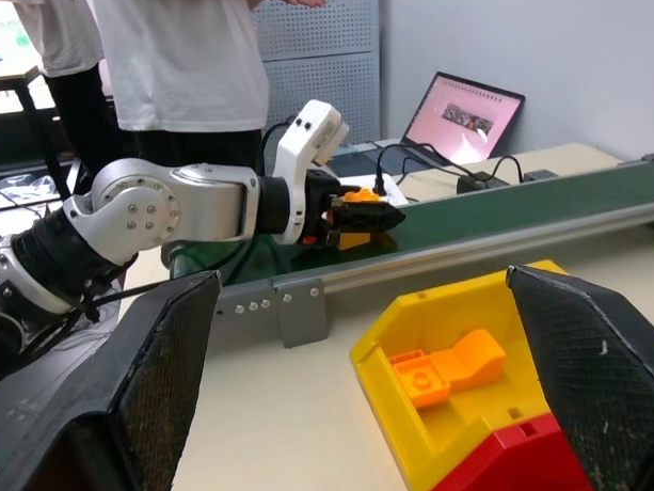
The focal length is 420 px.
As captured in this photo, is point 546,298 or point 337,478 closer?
point 546,298

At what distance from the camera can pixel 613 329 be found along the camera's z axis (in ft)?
0.222

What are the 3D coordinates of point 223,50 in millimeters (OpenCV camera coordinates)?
(-223, -419, 894)

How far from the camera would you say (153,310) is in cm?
7.4

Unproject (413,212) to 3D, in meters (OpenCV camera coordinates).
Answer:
(0.086, -0.033, 0.420)

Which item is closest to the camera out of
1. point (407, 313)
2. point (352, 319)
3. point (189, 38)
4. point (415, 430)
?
point (415, 430)

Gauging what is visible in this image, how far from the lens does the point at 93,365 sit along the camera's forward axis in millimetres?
62

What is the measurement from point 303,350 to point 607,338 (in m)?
0.312

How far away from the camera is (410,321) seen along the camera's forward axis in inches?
12.01

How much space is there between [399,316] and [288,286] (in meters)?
0.089

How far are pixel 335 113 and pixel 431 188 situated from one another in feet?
1.293

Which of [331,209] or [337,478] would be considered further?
[331,209]

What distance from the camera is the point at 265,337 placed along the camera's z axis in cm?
37.8

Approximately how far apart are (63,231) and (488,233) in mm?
338

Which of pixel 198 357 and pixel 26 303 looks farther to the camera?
pixel 26 303

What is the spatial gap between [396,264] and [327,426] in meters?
0.141

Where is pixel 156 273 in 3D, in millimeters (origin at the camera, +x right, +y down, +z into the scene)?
(-194, 32, 474)

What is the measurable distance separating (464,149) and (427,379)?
91.2 cm

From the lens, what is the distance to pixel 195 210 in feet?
0.996

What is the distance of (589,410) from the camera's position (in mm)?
73

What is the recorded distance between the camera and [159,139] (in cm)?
91.1

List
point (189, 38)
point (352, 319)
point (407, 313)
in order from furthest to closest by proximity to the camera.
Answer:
point (189, 38), point (352, 319), point (407, 313)

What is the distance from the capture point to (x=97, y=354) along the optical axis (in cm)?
6.5
